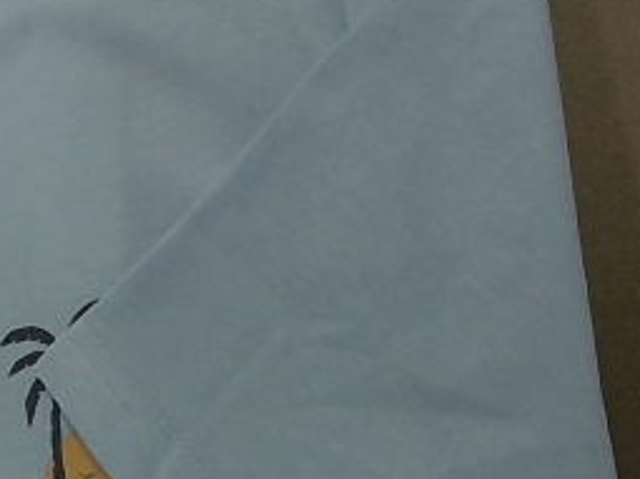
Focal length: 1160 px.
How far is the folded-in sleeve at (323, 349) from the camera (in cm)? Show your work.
Physical span: about 14.4 cm
Edges: (51, 388), (585, 313)
Span in the image = sqrt((585 - 51)^2 + (388 - 313)^2) = 539 px
Depth = focal length * physical span / span in the image = 1160 * 14.4 / 539 = 31.0 cm
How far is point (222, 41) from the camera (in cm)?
33.9
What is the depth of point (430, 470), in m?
0.28
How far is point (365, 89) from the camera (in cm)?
31.3
